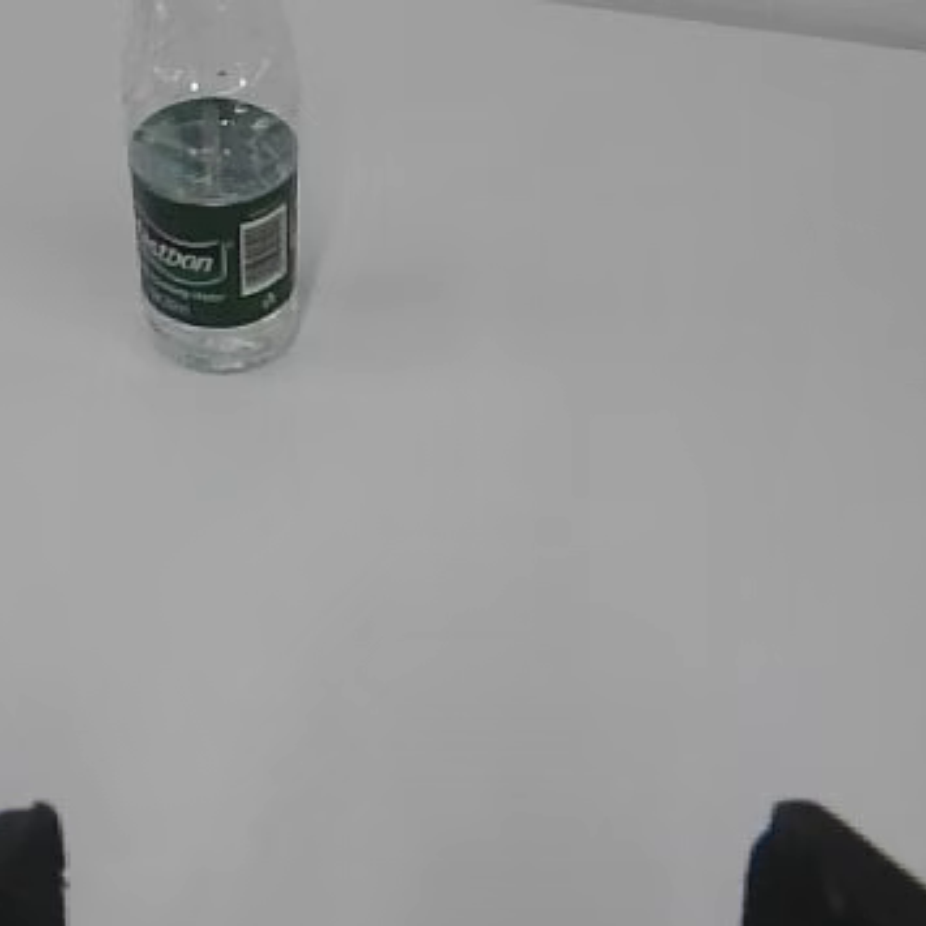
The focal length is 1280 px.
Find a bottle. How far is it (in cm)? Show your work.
Location: (212, 204)
Edge pixels: (132, 188), (299, 182)
Size in the image = sqrt((299 - 132)**2 + (188 - 182)**2) = 167 px
Actual size ~ 5.7 cm
Distance = focal length * actual size / size in the image = 1280 * 5.7 / 167 = 43.7 cm
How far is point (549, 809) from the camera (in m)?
0.39
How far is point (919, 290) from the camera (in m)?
0.55
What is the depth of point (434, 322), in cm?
51.9
